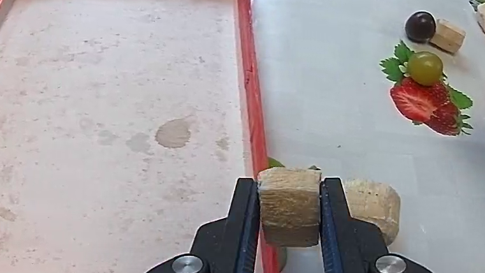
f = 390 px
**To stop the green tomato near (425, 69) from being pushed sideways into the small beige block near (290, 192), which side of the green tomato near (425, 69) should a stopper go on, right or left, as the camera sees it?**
left

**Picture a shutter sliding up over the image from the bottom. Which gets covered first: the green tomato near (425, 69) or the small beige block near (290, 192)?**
the small beige block

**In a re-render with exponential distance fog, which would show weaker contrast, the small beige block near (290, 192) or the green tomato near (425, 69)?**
the green tomato

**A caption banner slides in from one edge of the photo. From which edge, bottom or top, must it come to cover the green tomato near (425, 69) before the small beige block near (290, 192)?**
top

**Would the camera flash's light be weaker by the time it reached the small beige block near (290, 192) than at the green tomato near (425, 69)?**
no

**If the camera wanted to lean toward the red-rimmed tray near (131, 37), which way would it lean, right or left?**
left

